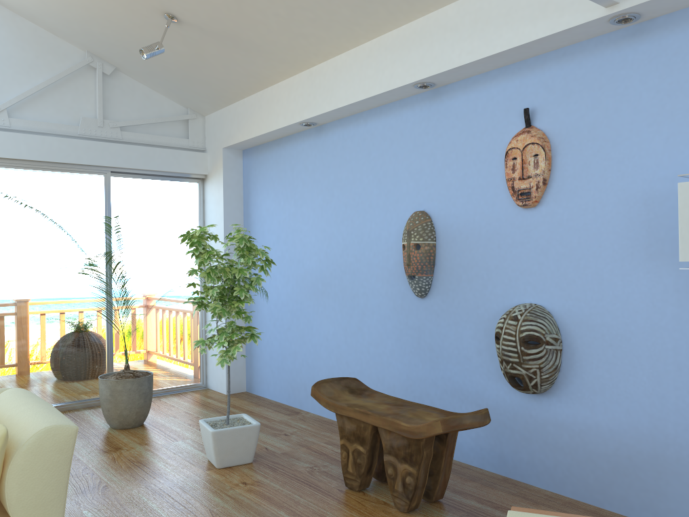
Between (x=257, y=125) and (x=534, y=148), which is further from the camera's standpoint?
(x=257, y=125)

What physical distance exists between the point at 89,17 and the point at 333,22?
201 centimetres

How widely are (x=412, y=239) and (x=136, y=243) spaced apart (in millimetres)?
2805

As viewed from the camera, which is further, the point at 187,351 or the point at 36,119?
the point at 187,351

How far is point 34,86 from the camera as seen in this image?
4.75 m

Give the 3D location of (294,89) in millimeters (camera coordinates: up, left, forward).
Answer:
(1250, 368, 4446)

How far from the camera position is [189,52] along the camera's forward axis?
455 centimetres

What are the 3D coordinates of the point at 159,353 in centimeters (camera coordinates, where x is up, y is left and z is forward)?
(-86, 167, 542)

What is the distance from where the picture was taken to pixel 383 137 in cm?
398

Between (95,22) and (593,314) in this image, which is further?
(95,22)

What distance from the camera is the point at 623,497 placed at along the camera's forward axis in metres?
2.72

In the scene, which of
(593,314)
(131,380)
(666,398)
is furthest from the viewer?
(131,380)

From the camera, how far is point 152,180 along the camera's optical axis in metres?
5.40

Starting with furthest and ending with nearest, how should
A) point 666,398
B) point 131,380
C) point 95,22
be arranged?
point 95,22 → point 131,380 → point 666,398

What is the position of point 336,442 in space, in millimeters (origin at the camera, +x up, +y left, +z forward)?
(-1191, 51, 3887)

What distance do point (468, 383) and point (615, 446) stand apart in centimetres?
87

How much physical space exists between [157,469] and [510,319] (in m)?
2.15

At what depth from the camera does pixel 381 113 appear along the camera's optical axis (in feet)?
13.1

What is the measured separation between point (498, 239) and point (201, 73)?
9.44 feet

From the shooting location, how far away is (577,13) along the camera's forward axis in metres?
2.67

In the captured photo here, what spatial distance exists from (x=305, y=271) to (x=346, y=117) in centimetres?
123

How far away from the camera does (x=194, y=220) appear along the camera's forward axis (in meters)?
5.65

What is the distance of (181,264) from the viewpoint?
219 inches
